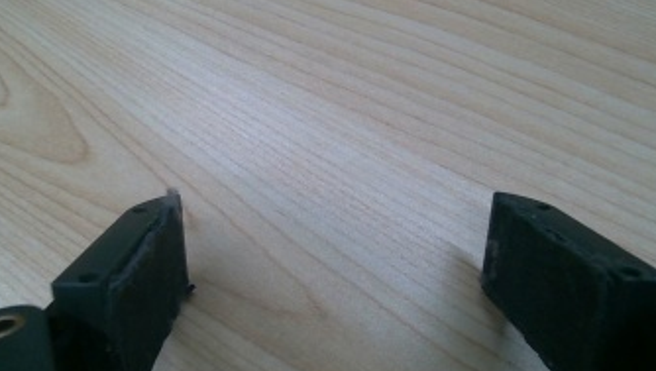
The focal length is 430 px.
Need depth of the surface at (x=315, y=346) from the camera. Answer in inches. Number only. 3.8
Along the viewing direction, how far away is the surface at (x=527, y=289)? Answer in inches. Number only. 3.1
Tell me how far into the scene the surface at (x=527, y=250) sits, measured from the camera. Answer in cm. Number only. 7.8
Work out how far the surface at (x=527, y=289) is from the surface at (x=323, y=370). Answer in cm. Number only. 4.6
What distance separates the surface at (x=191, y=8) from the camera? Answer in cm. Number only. 15.2
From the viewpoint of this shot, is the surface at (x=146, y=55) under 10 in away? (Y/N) Y
